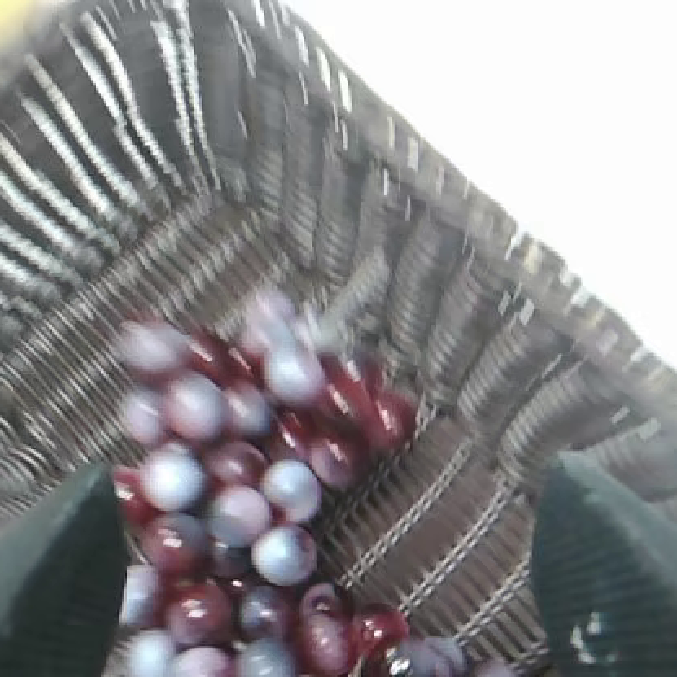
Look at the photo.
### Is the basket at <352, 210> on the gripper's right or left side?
Right

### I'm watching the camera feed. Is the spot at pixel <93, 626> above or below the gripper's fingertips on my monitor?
Below

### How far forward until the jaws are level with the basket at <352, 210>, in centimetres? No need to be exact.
About 17 centimetres

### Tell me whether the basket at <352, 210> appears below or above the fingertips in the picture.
Above

